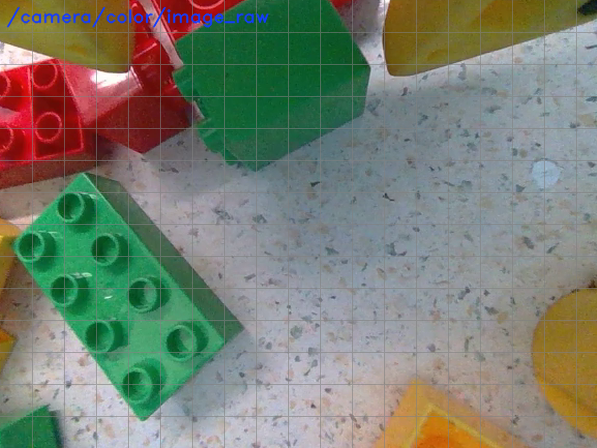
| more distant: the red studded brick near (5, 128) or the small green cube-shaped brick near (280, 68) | the red studded brick |
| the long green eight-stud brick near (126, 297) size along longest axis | 2.5 inches |
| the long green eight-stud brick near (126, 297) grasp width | 1.4 inches |
